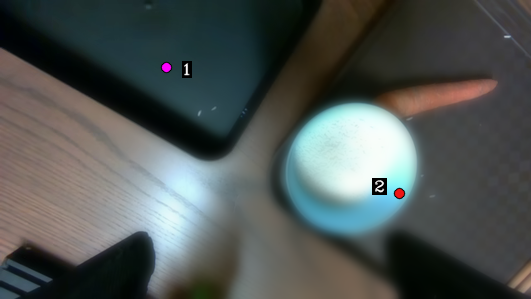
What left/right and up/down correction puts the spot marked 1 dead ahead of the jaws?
97 mm left / 29 mm up
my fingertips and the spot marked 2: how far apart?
203 mm
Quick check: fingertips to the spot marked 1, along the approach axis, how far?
196 mm
